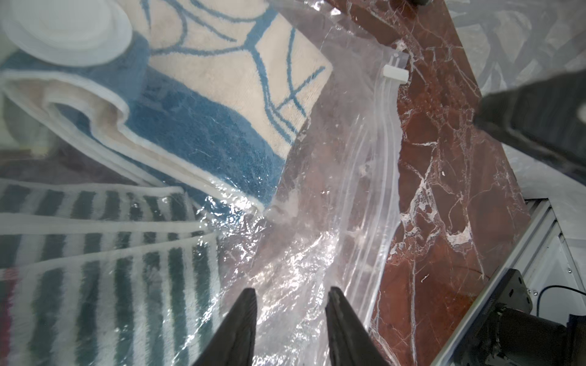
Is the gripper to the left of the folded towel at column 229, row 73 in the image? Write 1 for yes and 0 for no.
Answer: 0
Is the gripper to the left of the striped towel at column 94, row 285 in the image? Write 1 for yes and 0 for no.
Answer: 0
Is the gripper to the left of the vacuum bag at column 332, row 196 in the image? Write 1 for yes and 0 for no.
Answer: 1
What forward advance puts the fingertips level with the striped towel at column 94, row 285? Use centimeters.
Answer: Roughly 2.3 centimeters
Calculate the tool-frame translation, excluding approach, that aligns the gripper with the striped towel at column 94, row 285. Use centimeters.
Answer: Left 12.1 centimeters, down 2.2 centimeters
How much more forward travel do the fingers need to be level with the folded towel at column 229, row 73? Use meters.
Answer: Roughly 0.118 meters
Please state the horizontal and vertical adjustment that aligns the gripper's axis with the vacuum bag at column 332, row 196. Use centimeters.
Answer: Right 4.7 centimeters, down 3.1 centimeters
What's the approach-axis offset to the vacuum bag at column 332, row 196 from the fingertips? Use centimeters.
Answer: Roughly 13.8 centimeters
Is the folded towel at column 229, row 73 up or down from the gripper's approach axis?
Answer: Up
